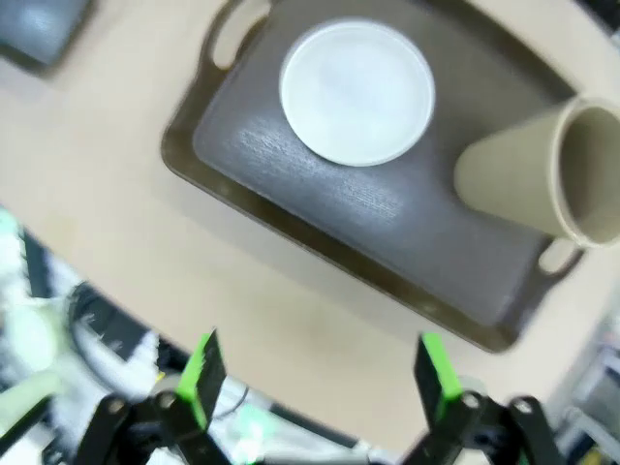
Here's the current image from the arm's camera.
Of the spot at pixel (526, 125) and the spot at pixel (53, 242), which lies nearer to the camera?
spot at pixel (526, 125)
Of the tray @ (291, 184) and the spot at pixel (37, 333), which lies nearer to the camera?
tray @ (291, 184)
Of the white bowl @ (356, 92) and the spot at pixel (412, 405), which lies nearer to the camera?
white bowl @ (356, 92)
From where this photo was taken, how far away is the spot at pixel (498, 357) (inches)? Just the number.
13.1
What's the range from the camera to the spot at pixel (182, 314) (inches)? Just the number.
12.9
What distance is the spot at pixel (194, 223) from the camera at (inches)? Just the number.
12.3
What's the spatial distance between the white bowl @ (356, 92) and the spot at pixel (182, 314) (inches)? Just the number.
10.4
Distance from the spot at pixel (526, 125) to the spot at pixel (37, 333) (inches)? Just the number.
27.1
